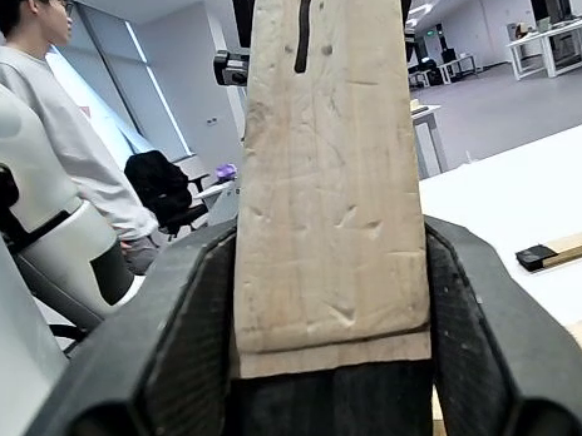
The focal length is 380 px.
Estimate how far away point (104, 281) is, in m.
0.35
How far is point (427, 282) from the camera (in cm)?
7.4
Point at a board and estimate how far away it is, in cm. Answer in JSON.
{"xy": [330, 273], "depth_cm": 7.6}
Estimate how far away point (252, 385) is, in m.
0.07
